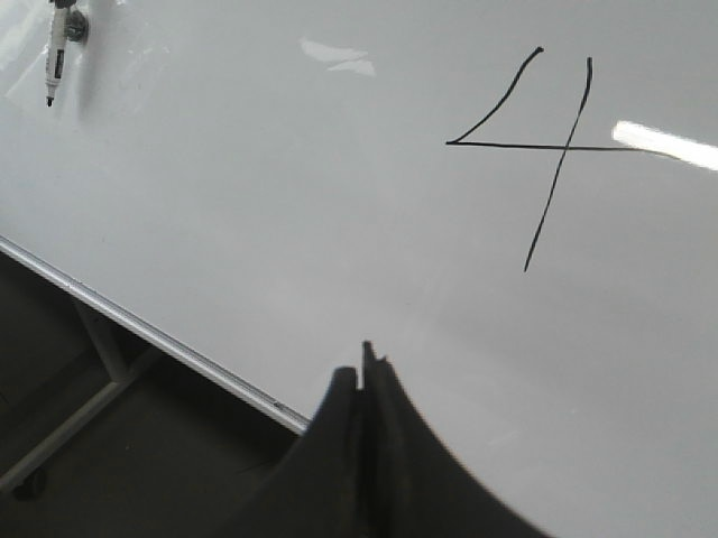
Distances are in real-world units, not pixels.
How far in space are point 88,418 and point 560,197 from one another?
1.262 m

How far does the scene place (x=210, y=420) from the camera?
131.3cm

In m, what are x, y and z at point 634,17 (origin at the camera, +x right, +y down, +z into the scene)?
(0.170, -0.146, 0.340)

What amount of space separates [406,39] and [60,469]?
4.084 ft

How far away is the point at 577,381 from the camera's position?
14.38 inches

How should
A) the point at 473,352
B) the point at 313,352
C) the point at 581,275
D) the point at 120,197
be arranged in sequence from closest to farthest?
the point at 581,275
the point at 473,352
the point at 313,352
the point at 120,197

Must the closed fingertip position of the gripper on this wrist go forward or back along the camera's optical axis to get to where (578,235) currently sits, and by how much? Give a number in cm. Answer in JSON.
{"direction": "forward", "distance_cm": 24.5}

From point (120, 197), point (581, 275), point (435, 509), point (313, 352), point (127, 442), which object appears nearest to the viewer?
point (435, 509)

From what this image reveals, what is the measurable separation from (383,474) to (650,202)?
32.4cm

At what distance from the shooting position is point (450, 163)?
39.8 centimetres

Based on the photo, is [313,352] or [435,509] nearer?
[435,509]

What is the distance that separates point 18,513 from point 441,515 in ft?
4.614

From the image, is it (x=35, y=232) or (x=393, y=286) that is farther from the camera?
(x=35, y=232)

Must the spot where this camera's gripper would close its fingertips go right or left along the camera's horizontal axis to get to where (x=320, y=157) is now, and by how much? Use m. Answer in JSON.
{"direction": "left", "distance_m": 0.031}

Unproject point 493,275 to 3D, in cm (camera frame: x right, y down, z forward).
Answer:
(9.7, 1.3, 38.8)

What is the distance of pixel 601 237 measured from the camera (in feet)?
1.166

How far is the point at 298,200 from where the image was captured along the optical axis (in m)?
0.458

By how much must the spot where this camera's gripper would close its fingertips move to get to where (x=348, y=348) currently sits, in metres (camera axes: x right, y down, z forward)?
(-0.009, 0.043, 0.336)

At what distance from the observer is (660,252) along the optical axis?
1.118 feet

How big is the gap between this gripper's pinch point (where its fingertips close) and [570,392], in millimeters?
293

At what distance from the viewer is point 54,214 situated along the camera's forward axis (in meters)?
0.591

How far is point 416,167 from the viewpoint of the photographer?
1.343ft

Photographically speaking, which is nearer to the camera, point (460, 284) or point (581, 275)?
point (581, 275)

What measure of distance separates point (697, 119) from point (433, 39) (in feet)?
0.580

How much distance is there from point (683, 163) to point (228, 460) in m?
1.149

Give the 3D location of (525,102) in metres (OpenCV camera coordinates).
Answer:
(0.114, -0.103, 0.371)

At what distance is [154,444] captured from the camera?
4.175 ft
